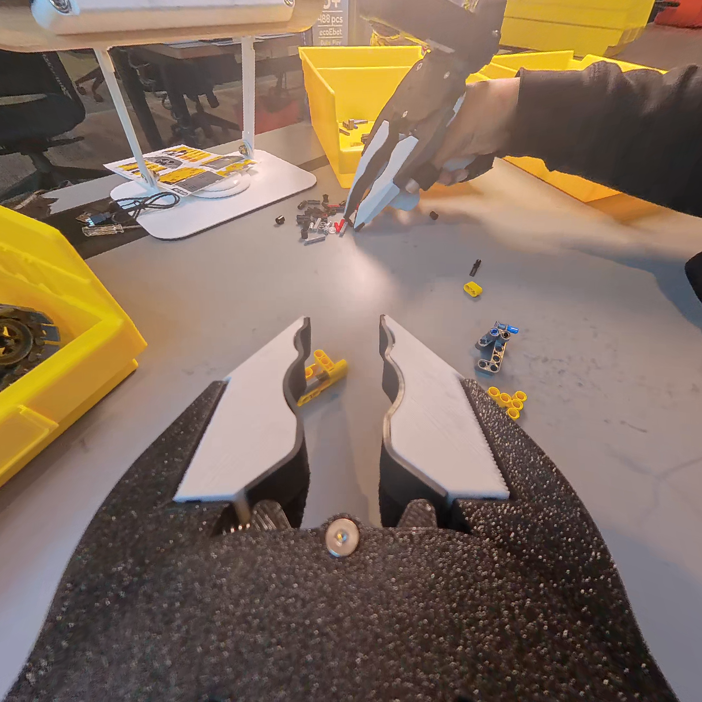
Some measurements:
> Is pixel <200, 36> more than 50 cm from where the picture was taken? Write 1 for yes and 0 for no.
0
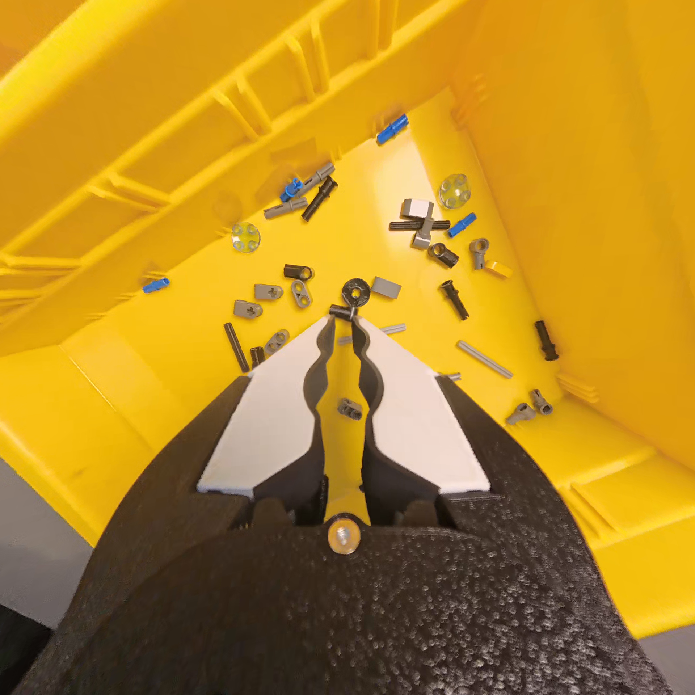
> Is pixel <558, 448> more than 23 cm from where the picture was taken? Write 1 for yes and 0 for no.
0
